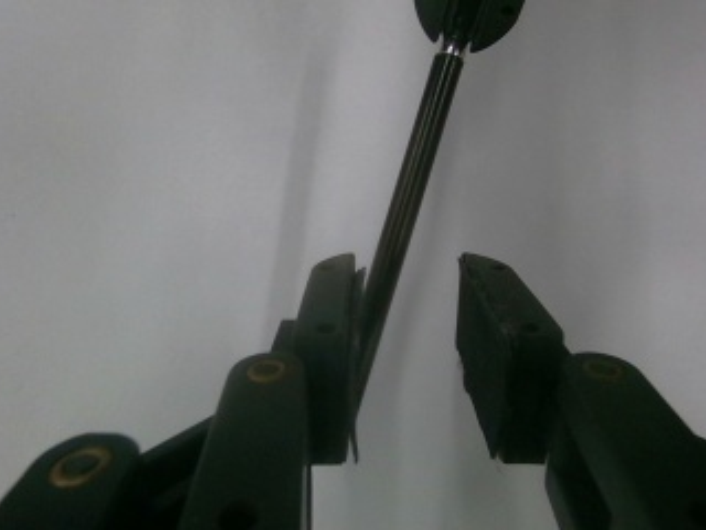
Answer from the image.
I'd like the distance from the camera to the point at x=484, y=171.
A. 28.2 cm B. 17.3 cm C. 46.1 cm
B.
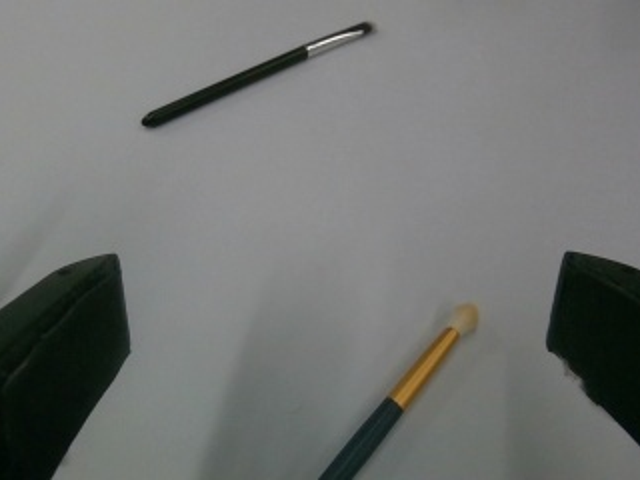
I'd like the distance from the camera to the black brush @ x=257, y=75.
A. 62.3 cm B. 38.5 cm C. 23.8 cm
C.
